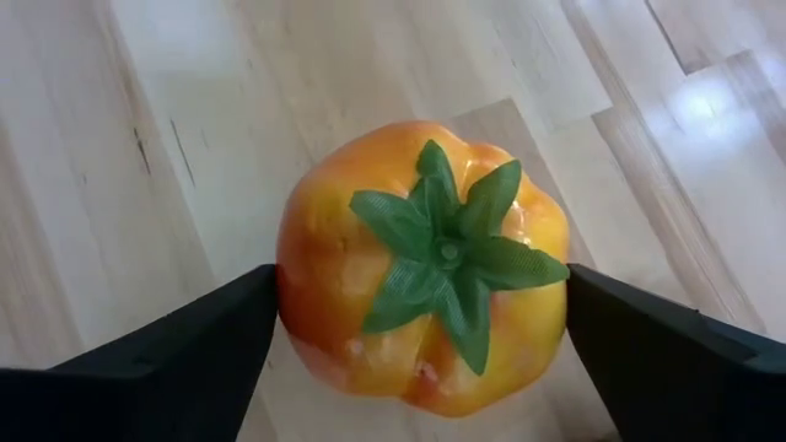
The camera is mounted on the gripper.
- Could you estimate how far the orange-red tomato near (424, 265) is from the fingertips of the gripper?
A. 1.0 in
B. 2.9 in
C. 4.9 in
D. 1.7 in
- A.
